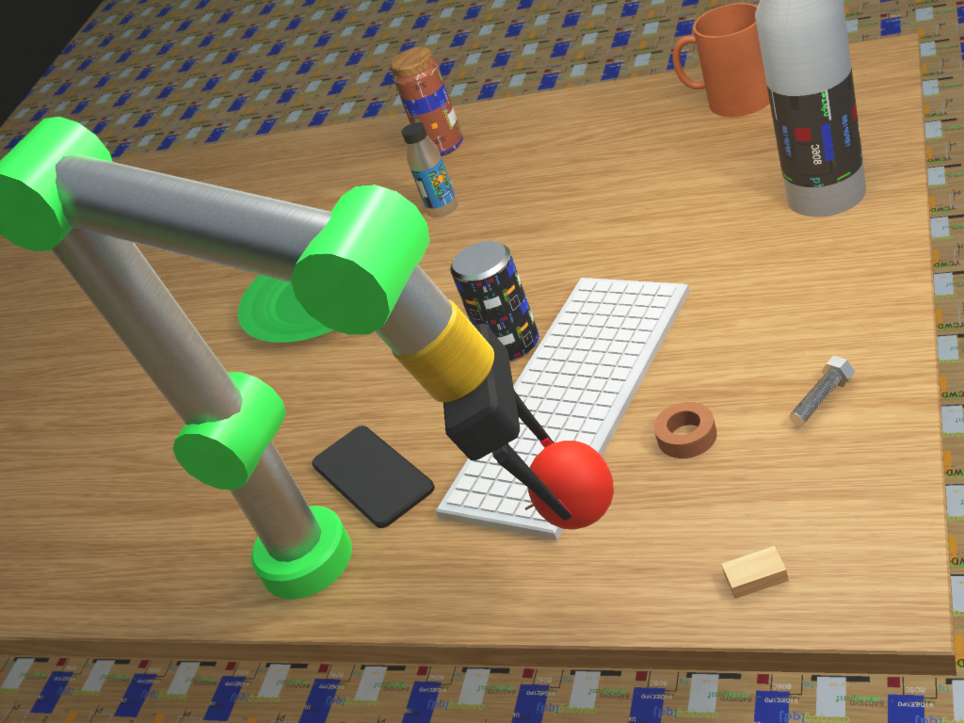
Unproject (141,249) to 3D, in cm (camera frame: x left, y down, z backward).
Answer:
(49.7, -16.4, -178.7)

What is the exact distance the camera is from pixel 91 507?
135.8cm

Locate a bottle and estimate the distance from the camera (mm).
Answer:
[428,171], 1561 mm

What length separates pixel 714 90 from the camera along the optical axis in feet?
5.143

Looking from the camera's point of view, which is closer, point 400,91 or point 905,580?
point 905,580

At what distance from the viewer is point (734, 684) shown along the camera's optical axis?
66.62 inches

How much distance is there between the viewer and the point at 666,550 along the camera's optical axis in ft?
3.508

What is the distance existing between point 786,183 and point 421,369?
663mm

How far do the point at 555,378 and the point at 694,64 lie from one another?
1.998 metres

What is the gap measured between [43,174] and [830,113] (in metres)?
0.796

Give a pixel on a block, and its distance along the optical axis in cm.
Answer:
(755, 571), 100.5 cm

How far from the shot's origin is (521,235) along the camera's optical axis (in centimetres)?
151.4

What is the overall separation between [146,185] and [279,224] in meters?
0.114

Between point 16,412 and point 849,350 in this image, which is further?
point 16,412

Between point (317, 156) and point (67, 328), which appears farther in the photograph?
point (317, 156)

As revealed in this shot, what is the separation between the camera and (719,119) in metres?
1.582

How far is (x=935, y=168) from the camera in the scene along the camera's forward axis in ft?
8.004

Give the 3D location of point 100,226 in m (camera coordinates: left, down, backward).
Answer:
(0.279, -0.099, -0.895)

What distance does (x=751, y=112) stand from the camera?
1.568 meters
